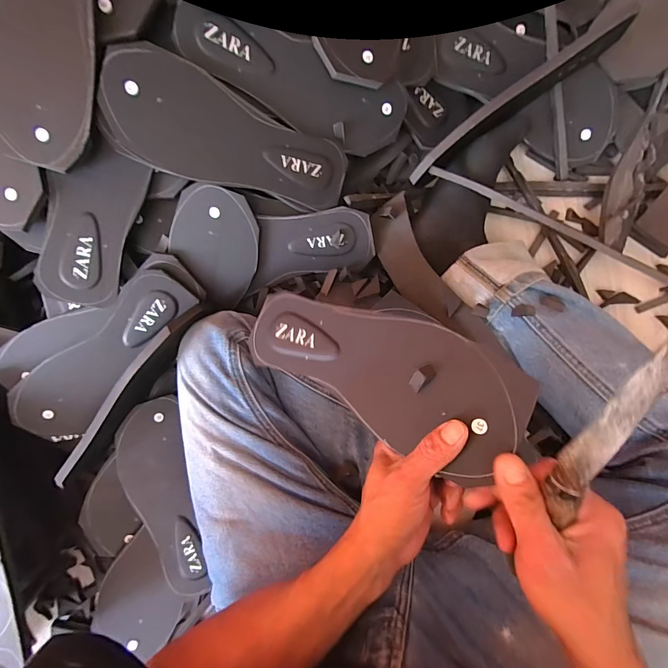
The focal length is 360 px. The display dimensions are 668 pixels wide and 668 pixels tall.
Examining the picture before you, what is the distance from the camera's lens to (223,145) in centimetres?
38.5

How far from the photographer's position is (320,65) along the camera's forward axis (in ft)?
1.251

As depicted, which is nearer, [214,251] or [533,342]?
[533,342]

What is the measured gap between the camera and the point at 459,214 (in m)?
0.423

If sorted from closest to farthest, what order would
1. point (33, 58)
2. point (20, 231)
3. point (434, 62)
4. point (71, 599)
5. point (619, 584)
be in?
point (619, 584) < point (33, 58) < point (20, 231) < point (434, 62) < point (71, 599)

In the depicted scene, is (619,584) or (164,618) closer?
(619,584)

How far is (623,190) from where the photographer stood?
427mm

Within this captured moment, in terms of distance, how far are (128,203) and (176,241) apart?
0.059 m

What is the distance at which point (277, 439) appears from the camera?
37.4 cm

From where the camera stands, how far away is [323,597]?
26.1 cm

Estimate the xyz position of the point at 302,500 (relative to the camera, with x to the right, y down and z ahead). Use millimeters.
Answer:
(-32, 168, 363)

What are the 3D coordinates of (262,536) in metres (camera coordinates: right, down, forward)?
(-0.071, 0.203, 0.359)

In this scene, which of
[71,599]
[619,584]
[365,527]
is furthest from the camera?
[71,599]

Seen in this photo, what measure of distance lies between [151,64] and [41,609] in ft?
2.311

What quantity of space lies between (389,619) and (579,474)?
224 mm

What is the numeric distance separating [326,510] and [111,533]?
298mm

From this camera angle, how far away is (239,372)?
1.209 ft

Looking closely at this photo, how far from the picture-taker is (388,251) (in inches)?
17.22

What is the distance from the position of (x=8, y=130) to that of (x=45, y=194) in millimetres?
57

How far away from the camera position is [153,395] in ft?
1.476

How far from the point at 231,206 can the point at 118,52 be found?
0.524 feet

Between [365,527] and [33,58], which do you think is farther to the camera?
[33,58]

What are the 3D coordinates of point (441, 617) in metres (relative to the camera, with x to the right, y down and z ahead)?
(0.098, 0.258, 0.327)
